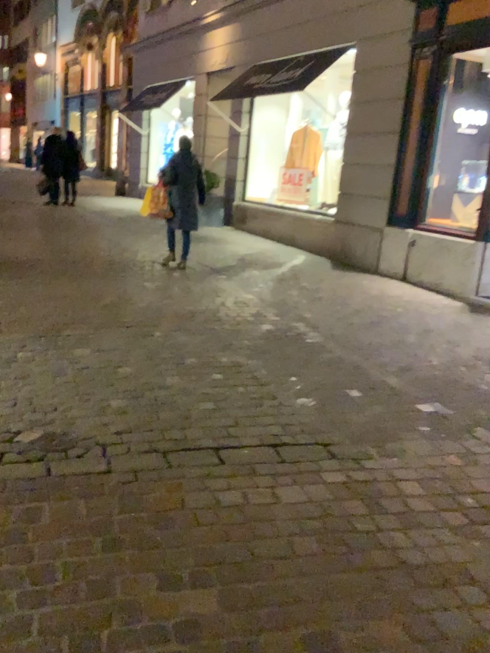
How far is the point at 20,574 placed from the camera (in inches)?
78.2

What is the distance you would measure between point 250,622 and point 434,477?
52.3 inches

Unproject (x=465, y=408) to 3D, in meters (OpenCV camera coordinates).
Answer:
(1.30, 0.48, 3.84)

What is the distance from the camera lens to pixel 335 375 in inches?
163

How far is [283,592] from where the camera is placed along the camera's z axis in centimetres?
202

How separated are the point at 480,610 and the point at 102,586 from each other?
1.18m

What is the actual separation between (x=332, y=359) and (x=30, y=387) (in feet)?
6.59

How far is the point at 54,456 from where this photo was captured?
9.02 feet

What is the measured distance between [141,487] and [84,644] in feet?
2.80

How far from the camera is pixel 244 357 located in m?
4.29

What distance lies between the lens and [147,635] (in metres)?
1.80

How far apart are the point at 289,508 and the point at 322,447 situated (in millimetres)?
621

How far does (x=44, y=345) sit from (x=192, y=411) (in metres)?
1.33

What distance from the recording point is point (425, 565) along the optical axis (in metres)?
2.25

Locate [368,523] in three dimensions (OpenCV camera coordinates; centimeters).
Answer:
(47, 75, 246)

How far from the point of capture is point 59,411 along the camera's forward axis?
321cm

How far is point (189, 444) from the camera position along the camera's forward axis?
299cm

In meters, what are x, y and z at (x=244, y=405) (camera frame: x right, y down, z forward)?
(0.00, 0.43, 3.51)
